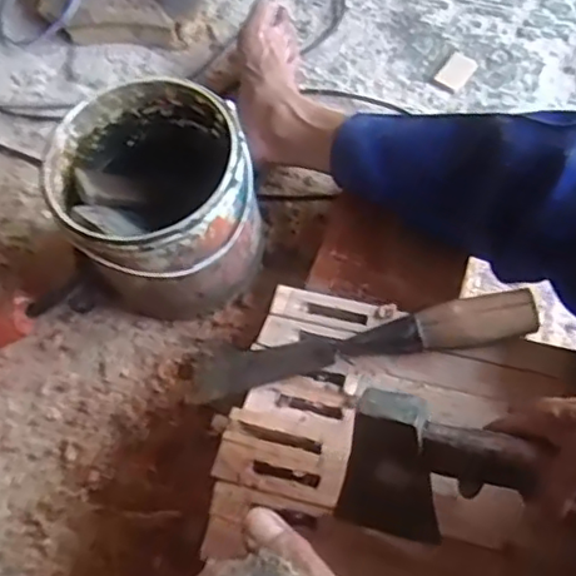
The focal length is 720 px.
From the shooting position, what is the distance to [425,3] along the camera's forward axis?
948 mm

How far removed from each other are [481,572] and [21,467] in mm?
451

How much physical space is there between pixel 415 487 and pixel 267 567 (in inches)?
8.66

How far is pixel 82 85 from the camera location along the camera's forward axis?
939 millimetres

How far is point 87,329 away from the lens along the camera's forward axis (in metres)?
0.80

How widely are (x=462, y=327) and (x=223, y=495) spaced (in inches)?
9.06

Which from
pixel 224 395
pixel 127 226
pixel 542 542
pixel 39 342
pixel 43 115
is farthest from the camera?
pixel 43 115

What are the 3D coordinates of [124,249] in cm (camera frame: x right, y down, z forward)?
(-14.1, -3.5, 64.3)

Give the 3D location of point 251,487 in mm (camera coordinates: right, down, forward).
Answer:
(-27, 154, 584)

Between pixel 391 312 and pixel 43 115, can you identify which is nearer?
pixel 391 312

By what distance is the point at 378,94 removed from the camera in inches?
34.91

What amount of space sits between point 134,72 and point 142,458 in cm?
49.9

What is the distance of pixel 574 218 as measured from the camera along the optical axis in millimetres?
542

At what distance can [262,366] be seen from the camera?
0.62 metres

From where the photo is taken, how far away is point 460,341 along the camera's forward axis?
58.5 centimetres

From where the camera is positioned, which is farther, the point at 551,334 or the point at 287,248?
the point at 287,248

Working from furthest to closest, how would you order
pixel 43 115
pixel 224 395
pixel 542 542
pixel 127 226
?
pixel 43 115 > pixel 127 226 > pixel 224 395 > pixel 542 542

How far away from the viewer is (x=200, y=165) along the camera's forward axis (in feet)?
2.83

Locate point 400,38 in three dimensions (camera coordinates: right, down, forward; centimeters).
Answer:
(15.0, -33.5, 93.0)

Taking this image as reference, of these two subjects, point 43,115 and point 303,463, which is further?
point 43,115

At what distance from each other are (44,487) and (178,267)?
25.1cm

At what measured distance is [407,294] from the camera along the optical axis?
714 mm

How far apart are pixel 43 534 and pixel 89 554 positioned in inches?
1.95
